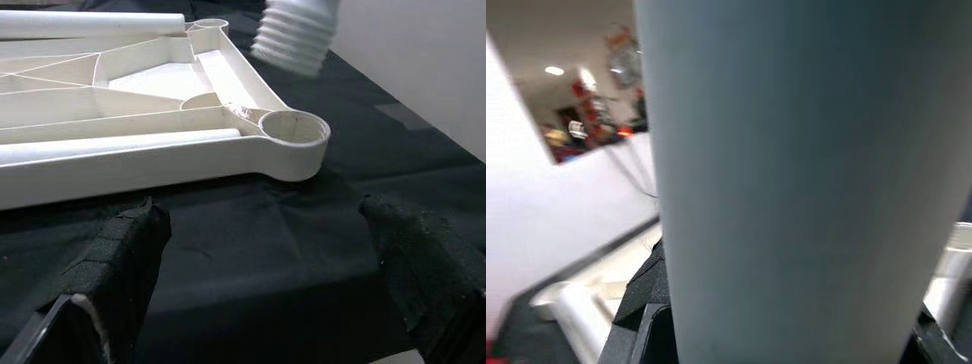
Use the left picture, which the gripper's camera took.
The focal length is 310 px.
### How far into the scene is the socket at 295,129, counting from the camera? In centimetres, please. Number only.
24.3

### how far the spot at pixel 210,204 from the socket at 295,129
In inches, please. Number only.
3.6

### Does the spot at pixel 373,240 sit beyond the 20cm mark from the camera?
Nope

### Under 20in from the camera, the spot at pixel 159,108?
Yep

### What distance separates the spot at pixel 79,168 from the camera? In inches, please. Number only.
7.5

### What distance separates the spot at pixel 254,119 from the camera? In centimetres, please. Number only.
24.7

